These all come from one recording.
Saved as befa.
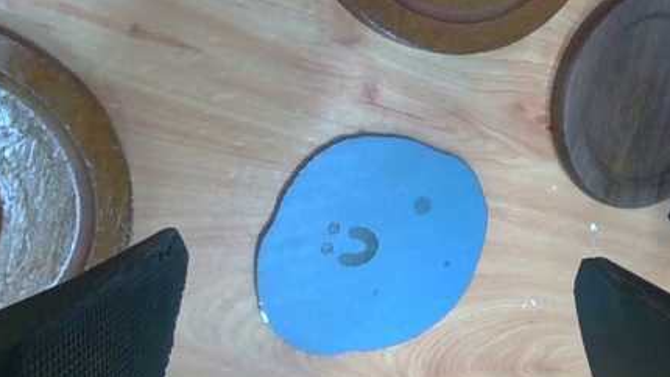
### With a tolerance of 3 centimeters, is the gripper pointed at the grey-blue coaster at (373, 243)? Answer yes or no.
No

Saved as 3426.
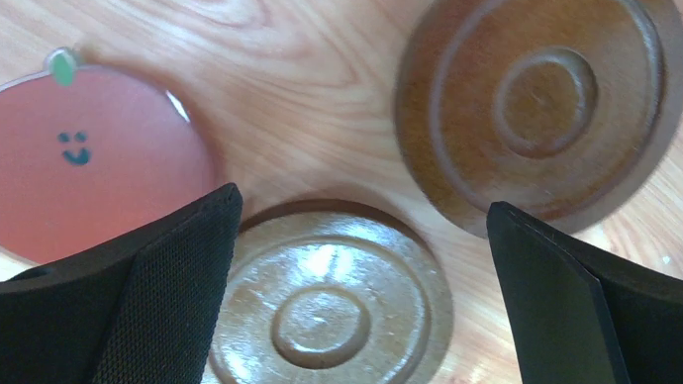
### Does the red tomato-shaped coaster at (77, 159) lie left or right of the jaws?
Left

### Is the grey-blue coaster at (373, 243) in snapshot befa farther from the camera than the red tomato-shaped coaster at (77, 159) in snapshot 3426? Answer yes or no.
Yes

